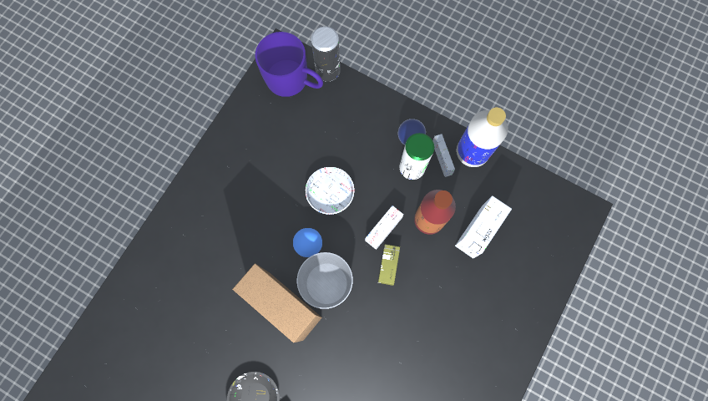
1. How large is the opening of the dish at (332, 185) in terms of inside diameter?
9.4 centimeters.
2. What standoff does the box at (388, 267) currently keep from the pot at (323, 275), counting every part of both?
5.4 centimeters.
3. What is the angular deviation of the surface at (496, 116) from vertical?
90°.
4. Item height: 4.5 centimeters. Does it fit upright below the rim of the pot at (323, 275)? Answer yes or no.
Yes.
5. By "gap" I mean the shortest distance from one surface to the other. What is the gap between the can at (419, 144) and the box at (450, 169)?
3.1 centimeters.
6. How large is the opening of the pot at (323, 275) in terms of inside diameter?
9.8 centimeters.
